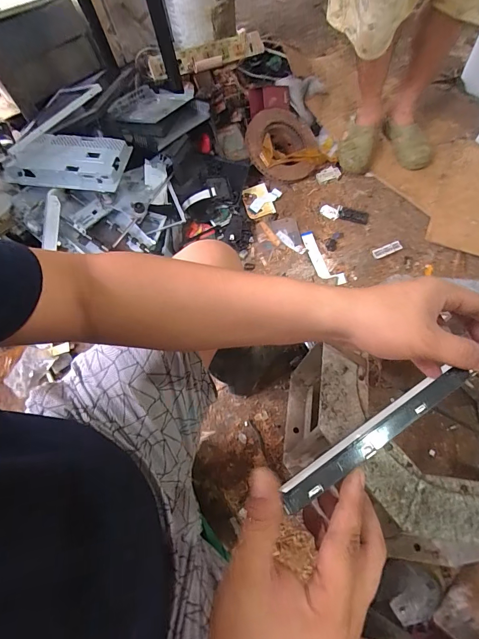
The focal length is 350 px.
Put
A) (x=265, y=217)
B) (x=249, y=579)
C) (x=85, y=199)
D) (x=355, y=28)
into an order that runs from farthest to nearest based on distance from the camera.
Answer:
(x=265, y=217) → (x=85, y=199) → (x=355, y=28) → (x=249, y=579)

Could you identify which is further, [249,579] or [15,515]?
[15,515]

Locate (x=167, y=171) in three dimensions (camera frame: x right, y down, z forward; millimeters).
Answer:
(-212, -444, 1063)

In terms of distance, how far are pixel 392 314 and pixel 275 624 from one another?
0.649ft

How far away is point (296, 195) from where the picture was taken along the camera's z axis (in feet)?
3.77

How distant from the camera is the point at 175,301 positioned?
283mm

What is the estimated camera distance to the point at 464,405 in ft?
2.77

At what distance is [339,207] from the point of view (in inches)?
43.83

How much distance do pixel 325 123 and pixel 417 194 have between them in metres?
0.41

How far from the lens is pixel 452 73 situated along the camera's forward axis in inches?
49.57

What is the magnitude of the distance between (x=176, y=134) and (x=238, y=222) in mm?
305

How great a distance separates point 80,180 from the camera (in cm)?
96.1

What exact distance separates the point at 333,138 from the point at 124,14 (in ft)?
3.22

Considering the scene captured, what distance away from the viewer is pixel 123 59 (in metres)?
1.44

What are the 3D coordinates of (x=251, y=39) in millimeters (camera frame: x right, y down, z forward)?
(44, -967, 1180)

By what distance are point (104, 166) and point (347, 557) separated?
3.299 ft

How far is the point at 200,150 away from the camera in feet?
3.85

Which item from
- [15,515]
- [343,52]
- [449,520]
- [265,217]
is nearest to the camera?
[15,515]

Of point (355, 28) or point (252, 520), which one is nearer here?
point (252, 520)

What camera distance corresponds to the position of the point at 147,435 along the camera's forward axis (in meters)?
0.45

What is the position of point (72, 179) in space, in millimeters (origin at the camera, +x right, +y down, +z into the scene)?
(-440, -376, 971)

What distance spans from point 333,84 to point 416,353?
1439mm

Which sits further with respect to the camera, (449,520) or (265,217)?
(265,217)
